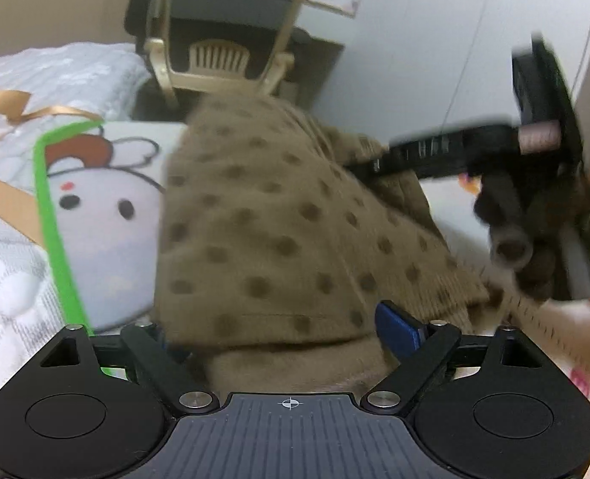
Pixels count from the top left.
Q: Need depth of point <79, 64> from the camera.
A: 58.1 cm.
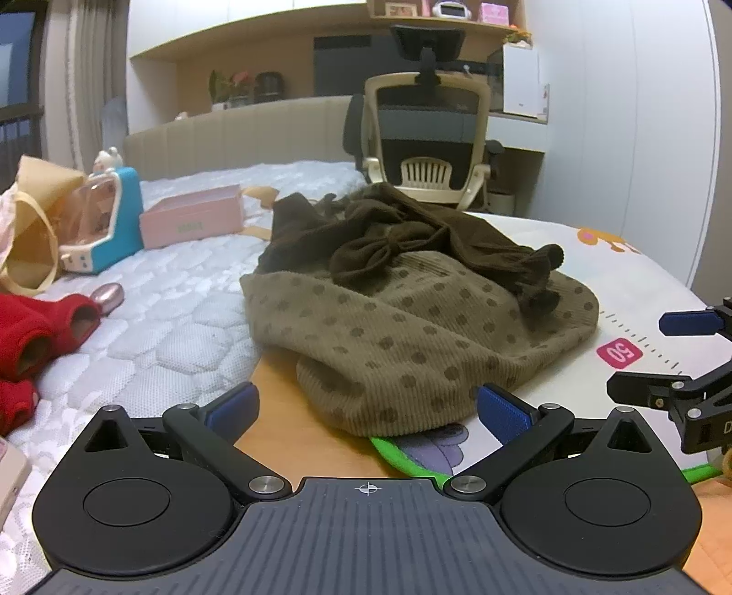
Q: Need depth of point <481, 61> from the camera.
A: 169.8 cm.
